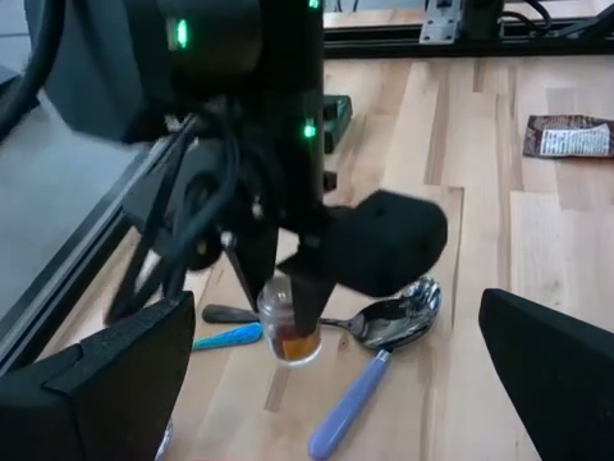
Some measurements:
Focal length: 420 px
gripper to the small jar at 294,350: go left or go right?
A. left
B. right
A
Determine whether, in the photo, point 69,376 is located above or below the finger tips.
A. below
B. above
A
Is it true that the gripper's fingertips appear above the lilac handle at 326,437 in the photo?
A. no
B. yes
B
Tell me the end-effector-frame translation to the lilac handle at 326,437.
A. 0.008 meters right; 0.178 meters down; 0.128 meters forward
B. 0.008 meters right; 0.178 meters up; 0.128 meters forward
A
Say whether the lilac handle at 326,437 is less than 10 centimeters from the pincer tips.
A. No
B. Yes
A
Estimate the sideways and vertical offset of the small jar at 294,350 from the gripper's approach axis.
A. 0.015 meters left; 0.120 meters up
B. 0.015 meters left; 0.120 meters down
B
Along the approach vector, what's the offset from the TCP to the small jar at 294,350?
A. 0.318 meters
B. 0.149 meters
B
